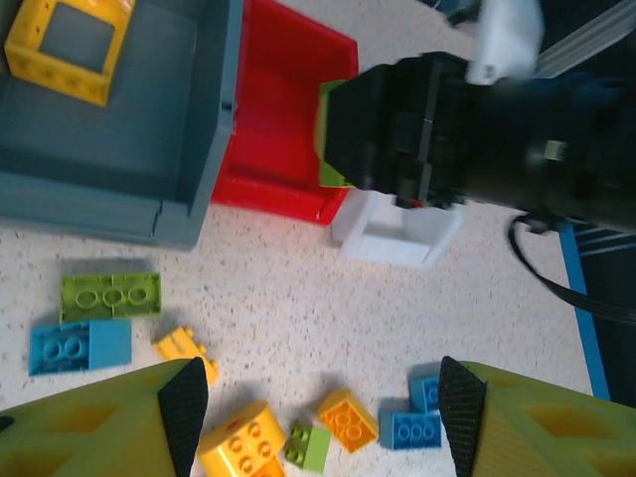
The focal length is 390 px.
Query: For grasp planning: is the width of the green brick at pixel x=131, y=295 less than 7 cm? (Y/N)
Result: Y
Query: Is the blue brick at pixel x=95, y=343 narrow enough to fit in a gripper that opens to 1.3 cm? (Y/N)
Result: N
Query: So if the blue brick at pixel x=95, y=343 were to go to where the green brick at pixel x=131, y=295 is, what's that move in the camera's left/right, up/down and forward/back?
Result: right: 0.7 cm, up: 2.6 cm, forward: 3.4 cm
